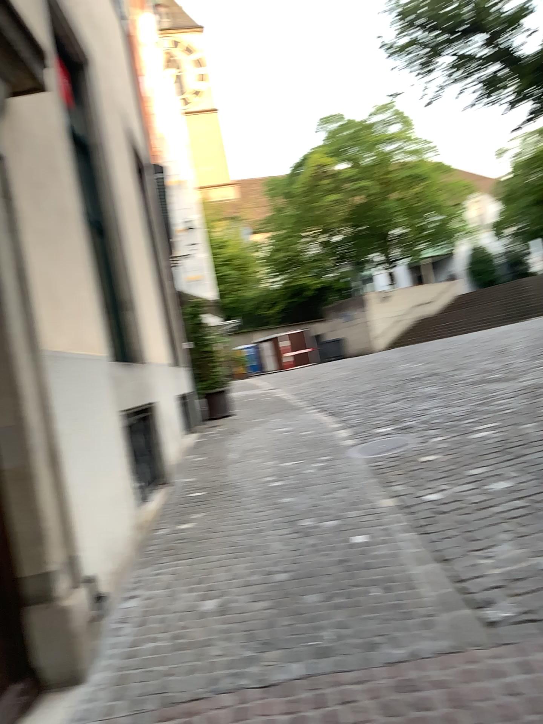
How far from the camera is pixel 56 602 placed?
107 inches

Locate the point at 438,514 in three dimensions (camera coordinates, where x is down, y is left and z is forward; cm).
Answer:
(101, -108, 393)

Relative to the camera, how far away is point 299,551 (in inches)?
148

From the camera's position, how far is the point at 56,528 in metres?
2.84

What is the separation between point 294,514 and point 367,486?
28.1 inches

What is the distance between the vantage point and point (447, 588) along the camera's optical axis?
2936mm

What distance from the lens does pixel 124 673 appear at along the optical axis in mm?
2727

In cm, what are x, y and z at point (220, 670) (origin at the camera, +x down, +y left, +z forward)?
(134, 22, 261)

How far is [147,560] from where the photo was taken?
4.12 m

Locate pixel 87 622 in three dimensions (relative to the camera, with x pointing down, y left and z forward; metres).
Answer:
(1.22, 0.86, 2.81)

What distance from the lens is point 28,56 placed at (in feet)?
10.1

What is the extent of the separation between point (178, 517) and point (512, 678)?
325 centimetres

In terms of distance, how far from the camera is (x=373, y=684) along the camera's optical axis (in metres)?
2.31

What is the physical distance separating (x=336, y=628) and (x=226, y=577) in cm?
98

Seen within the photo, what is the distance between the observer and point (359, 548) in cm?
362
